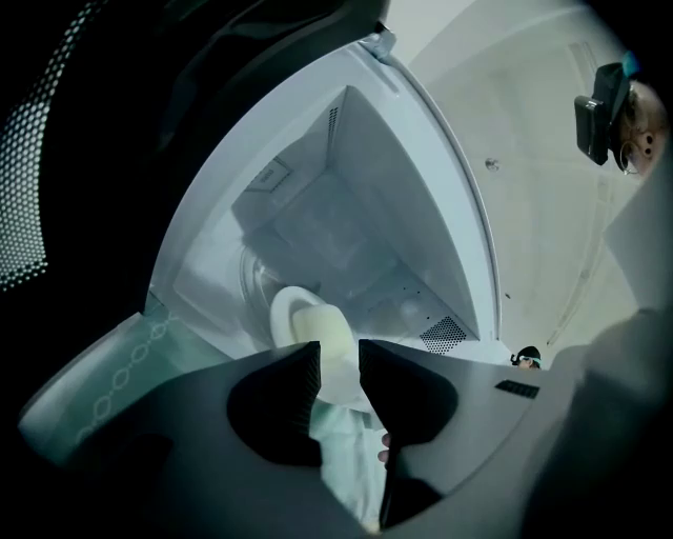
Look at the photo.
I'm checking: the pale yellow bun @ <328, 331> further than 0.07 m from the camera?
Answer: Yes
I'm checking: the white plate @ <286, 305> further than 0.09 m from the camera?
Answer: Yes
I'm checking: the surface at <469, 350> further than 0.3 m from the camera?
Answer: No
I'm checking: the surface at <424, 174> further than 0.2 m from the camera?
Answer: No
